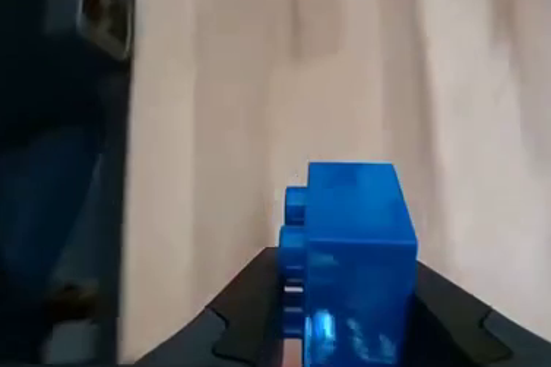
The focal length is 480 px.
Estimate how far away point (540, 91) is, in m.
0.240
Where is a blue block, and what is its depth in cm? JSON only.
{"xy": [350, 249], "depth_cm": 7.9}
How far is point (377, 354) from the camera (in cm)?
8.5
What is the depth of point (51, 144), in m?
0.666
